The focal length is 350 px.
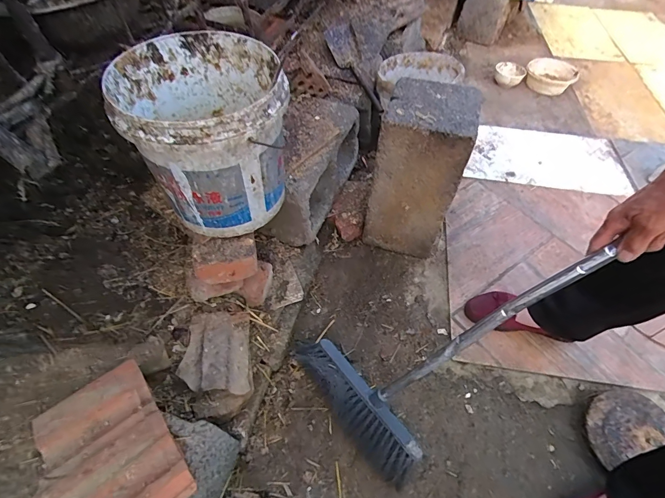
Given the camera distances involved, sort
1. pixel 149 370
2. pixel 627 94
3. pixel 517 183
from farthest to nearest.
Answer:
pixel 627 94, pixel 517 183, pixel 149 370

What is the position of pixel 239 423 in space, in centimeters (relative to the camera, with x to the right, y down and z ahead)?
(-17.3, 32.5, 65.7)

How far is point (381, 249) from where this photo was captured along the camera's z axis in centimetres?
95.6

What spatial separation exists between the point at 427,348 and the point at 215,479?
0.488m

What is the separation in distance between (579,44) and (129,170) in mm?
1900

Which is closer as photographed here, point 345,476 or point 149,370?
point 149,370

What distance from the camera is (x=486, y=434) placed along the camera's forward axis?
70.5cm

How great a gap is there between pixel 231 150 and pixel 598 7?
2335 mm

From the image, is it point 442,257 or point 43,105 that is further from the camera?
point 442,257

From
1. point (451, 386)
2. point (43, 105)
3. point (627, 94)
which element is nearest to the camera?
point (43, 105)

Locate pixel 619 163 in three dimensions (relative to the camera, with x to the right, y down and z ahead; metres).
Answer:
(0.927, -0.277, 1.140)

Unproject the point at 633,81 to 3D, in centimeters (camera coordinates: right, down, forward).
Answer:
(119.5, -66.5, 140.1)

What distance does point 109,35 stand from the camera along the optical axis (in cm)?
55.0

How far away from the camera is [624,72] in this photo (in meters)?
1.457

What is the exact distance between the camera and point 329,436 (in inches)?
27.69

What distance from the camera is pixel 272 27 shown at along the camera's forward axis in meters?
0.886

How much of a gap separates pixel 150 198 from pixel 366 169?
0.659 meters

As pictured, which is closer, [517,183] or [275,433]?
[275,433]

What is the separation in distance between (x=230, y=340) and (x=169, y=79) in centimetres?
47.9

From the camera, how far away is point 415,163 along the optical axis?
0.718 m

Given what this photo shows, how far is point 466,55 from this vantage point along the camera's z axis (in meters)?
1.552

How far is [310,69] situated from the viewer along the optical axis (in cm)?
92.6

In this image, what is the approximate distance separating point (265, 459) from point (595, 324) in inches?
26.82
